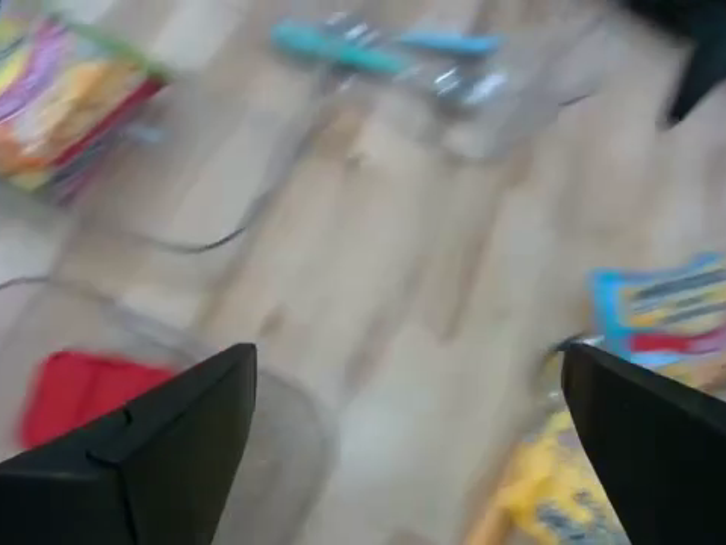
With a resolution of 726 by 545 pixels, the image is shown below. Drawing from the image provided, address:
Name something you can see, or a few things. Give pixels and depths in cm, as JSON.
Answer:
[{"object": "red packet", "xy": [93, 397], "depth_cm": 22.5}]

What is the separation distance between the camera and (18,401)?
289 millimetres

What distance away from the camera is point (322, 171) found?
384mm

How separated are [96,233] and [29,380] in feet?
0.328

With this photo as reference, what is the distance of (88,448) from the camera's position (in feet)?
0.202

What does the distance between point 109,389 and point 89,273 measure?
123 mm

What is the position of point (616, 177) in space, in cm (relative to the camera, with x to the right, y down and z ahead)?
(23.9, -8.9, 45.9)

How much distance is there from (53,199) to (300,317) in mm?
174

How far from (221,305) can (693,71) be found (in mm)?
329

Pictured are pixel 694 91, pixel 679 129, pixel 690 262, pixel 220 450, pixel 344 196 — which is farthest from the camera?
pixel 679 129

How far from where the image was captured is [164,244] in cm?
33.8

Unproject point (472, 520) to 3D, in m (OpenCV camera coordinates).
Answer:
(0.075, 0.170, 0.333)

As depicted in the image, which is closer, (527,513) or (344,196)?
(527,513)

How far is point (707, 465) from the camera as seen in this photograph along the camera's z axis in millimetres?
66

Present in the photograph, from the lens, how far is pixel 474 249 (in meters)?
0.397

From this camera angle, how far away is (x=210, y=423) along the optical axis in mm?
83

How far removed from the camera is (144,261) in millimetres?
331

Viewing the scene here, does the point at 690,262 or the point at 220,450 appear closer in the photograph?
the point at 220,450
